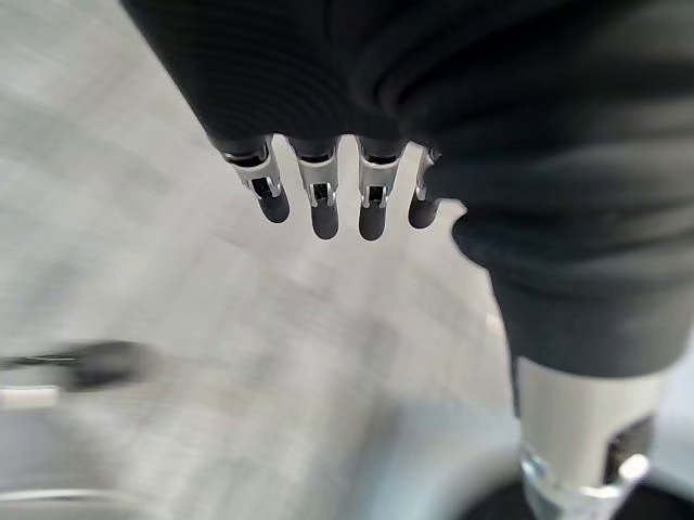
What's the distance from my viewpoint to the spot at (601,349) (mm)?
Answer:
64
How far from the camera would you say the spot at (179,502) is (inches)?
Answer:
19.2
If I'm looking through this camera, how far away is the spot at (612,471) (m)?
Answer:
0.072
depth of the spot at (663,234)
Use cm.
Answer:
5.4
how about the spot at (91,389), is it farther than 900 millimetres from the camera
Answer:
no
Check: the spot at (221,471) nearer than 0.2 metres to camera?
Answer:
no
